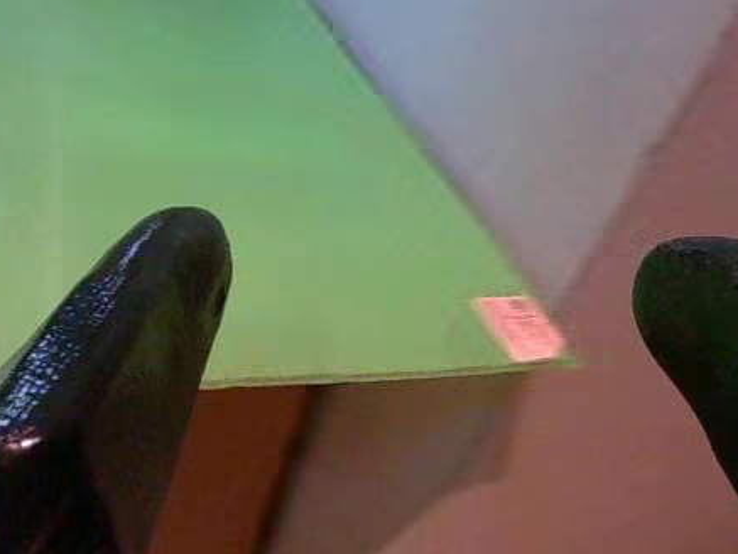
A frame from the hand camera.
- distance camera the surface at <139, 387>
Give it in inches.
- 3 inches
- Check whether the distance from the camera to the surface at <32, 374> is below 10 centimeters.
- yes
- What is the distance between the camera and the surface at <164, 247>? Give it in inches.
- 3 inches
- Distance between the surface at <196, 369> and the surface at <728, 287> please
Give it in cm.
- 6 centimeters
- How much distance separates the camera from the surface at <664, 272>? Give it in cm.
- 10 centimeters
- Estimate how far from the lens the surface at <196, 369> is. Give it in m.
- 0.08 meters
